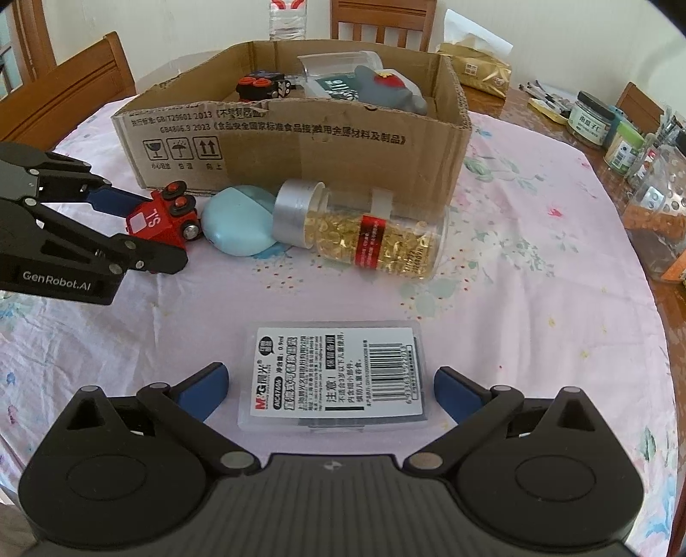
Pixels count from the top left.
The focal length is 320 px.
> What's the z-distance of the point at [98, 393] from the camera? Report lengths in metres. Roughly is fine.
0.07
> So how far away from us is the point at [322, 235] in this picture? Report lengths in metres. Roughly is fine.
0.17
> From the camera, how far is the point at [197, 383]? Report lengths in metres. Roughly is fine.
0.10
